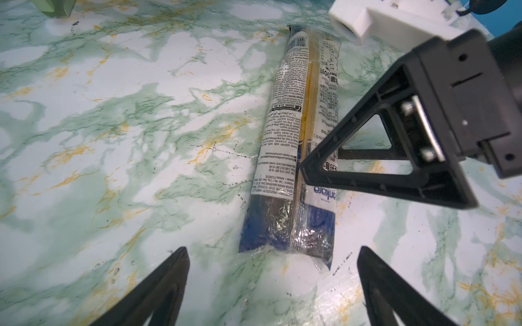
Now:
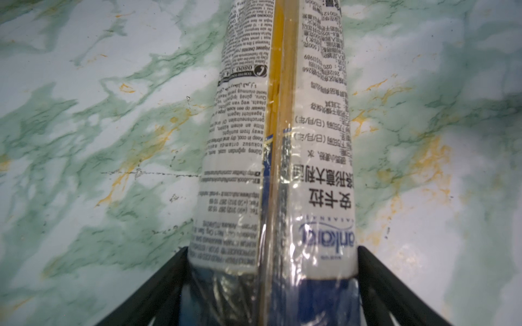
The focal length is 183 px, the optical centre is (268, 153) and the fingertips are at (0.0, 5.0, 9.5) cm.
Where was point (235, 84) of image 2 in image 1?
[284, 112]
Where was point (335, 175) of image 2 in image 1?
[329, 165]
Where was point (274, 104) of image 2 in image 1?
[302, 126]
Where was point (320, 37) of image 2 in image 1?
[327, 97]
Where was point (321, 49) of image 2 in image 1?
[327, 103]
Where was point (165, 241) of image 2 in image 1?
[230, 190]
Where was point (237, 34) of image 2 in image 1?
[285, 85]
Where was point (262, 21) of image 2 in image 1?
[300, 83]
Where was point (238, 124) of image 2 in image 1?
[286, 132]
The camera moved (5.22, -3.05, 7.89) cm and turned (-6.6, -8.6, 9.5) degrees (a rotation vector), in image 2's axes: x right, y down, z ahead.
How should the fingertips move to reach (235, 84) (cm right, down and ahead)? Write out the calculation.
Match in image 1: (284, 112)
Lens distortion: small
With the camera's turn undone = (284, 112) rotated by (6.6, 8.6, -9.5) degrees = (304, 83)
Parallax in x = 304 - 235 = 69 px
Pixels from centre = 304 - 268 = 36 px
Depth = (focal length * move right - pixels from centre * move ahead) / parallax = (183 * 5.22 - 36 * 7.89) / 69 = (955.26 - 284.04) / 69 = 671.22 / 69 = 9.7 cm
Right of the camera ~ -1.8 cm
Down from the camera ~ -3.4 cm
Offset = (right, down, depth) - fingertips = (-1.8, -3.4, 9.7) - (0.0, 5.0, 9.5) = (-1.8, -8.4, 0.2) cm
Would closing now pinch that exact spot? no
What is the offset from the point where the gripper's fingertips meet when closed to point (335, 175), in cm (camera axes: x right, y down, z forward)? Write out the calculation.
Match in image 1: (329, 165)
Lens distortion: small
With the camera's turn undone = (329, 165) rotated by (6.6, 8.6, -9.5) degrees = (361, 131)
Parallax in y = 131 - 175 = -44 px
Pixels from centre = 131 - 153 = -22 px
Depth = (focal length * move down - pixels from centre * move ahead) / parallax = (183 * (-3.05) - (-22) * 7.89) / (-44) = (-558.15 - (-173.58)) / (-44) = -384.57 / (-44) = 8.7 cm
Right of the camera = (x - centre x) * depth / focal length = (335 - 268) * 8.7 / 183 = 3.2 cm
Down from the camera = (y - centre y) * depth / focal length = (175 - 153) * 8.7 / 183 = 1.0 cm
Offset = (right, down, depth) - fingertips = (3.2, 1.0, 8.7) - (0.0, 5.0, 9.5) = (3.2, -4.0, -0.8) cm
Would closing now pinch that exact spot? no
